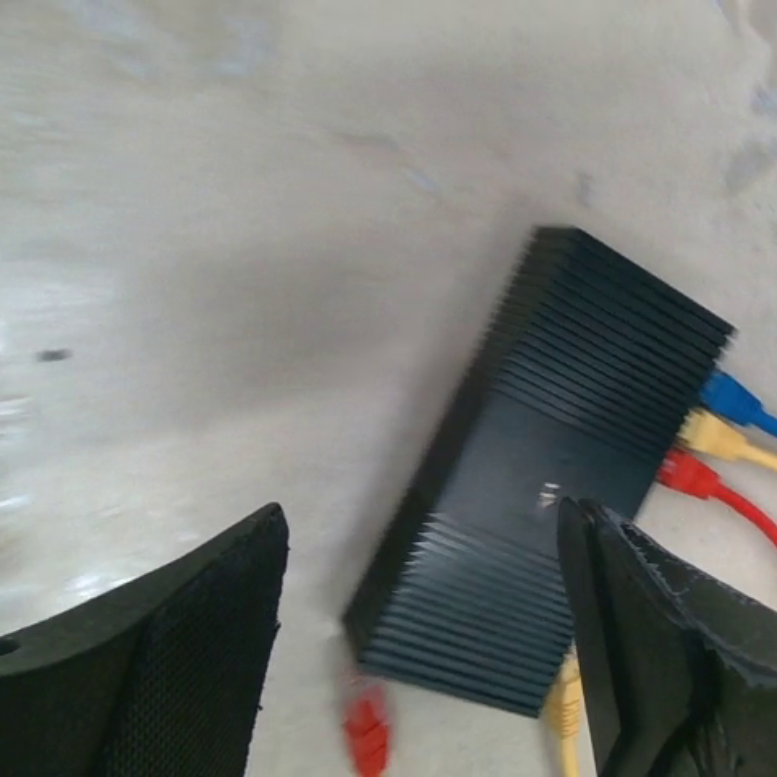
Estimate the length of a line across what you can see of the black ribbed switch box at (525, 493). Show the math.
Real size ≈ 13.8 cm
Endpoints: (427, 687), (640, 267)
Size in the image = √((640 - 427)² + (687 - 267)²) = 471 px
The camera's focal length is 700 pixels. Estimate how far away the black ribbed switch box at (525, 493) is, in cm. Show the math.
Distance = focal length × real size / size in the image = 700 × 13.8 / 471 = 20.5 cm
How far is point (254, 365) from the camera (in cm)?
19.8
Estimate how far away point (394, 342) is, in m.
0.210
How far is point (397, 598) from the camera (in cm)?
19.6
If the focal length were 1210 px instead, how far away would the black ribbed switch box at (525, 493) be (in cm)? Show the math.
Distance = focal length × real size / size in the image = 1210 × 13.8 / 471 = 35.5 cm
